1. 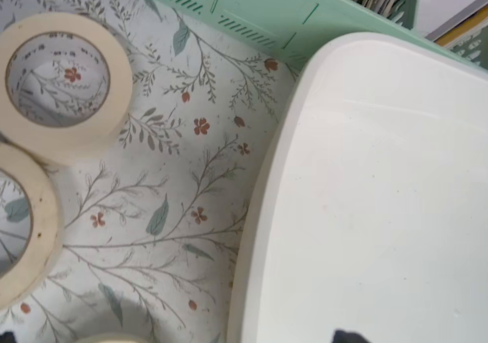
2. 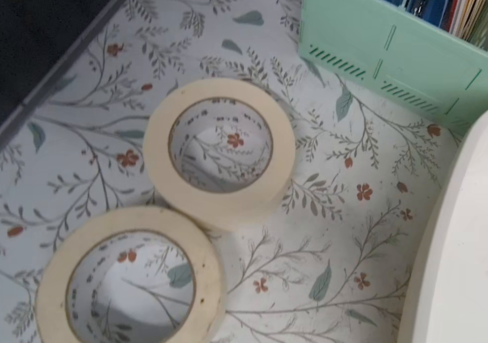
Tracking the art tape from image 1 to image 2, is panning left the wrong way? yes
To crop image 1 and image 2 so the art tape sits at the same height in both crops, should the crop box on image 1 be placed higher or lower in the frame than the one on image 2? higher
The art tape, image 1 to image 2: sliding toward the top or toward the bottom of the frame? toward the bottom
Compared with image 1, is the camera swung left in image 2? yes
